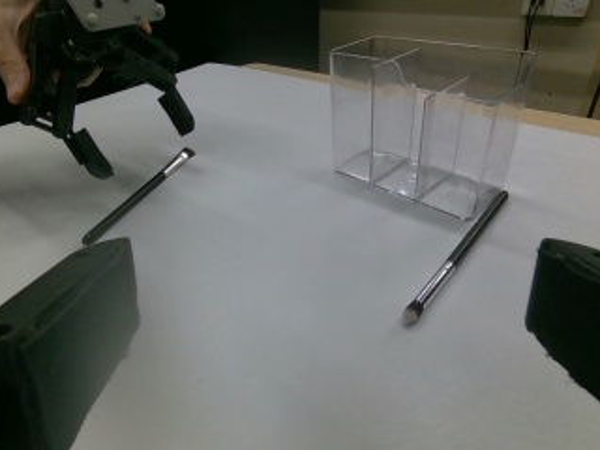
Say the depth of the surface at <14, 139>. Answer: Estimated at 18.7 inches.
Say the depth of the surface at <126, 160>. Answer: Estimated at 16.0 inches.
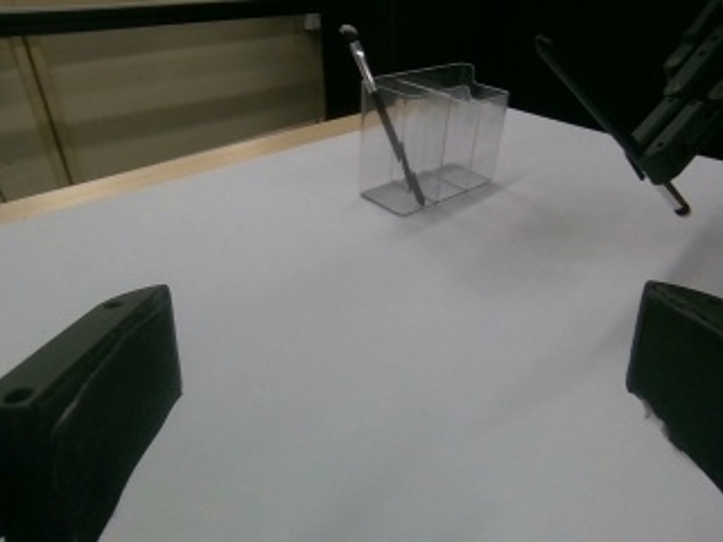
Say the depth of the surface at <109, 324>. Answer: Estimated at 2.9 inches.
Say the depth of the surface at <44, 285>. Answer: Estimated at 12.4 inches.
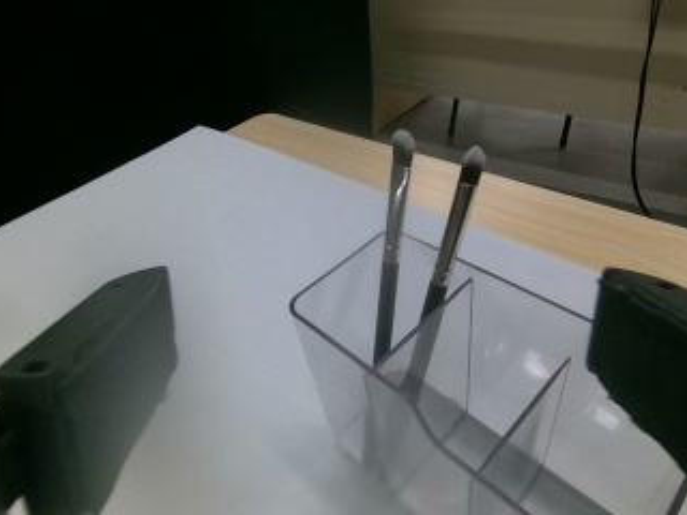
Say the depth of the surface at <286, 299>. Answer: Estimated at 12.7 inches.
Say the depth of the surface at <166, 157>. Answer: Estimated at 20.8 inches.
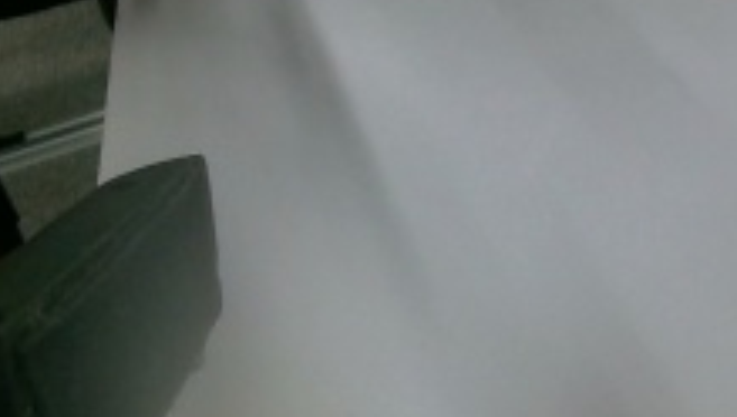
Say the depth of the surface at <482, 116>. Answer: Estimated at 9.8 inches.
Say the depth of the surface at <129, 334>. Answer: Estimated at 2.7 inches.
